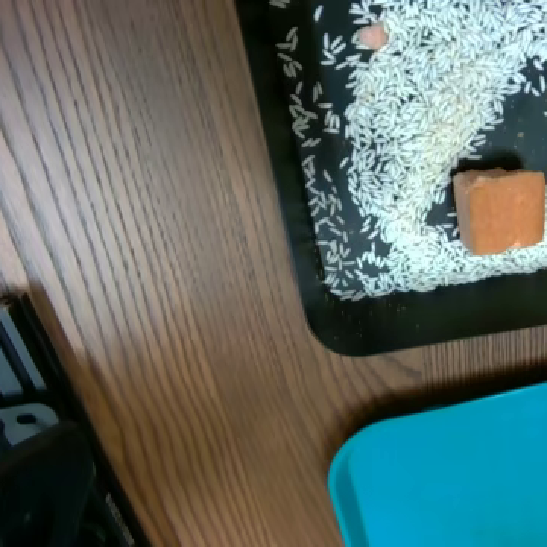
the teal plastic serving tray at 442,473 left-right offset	right 7.7 cm
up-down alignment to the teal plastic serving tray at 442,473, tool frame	down 18.6 cm
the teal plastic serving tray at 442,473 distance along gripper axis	16.2 cm
